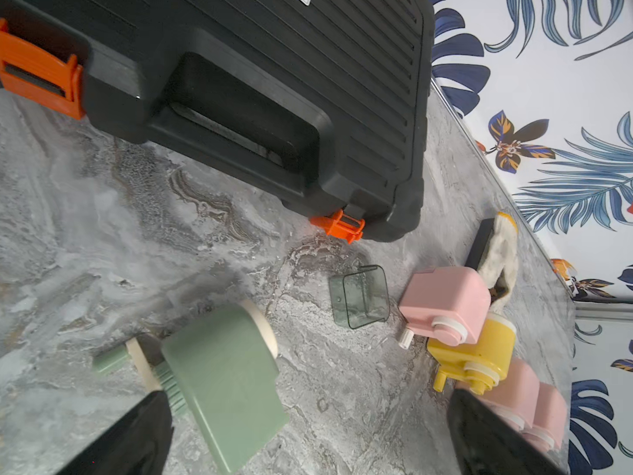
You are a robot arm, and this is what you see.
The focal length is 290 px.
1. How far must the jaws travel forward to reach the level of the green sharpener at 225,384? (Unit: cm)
6.2 centimeters
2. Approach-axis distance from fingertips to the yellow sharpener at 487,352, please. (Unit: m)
0.173 meters
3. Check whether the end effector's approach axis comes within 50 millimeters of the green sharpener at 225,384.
no
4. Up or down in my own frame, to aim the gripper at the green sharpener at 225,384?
down
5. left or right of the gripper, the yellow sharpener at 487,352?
right
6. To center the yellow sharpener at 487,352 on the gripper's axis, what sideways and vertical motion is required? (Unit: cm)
19.5 centimeters right, 15.9 centimeters down
